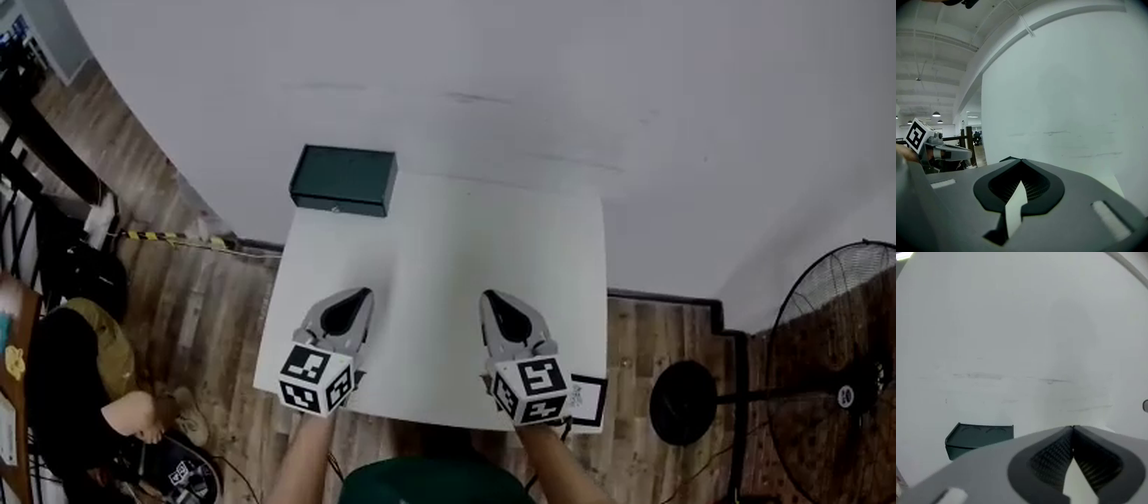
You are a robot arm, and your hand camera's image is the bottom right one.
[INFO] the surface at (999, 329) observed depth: 46 centimetres
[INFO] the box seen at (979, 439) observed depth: 40 centimetres
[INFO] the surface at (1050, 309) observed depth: 46 centimetres
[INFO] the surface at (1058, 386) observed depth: 50 centimetres
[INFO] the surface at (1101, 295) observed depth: 47 centimetres
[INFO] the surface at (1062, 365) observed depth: 49 centimetres
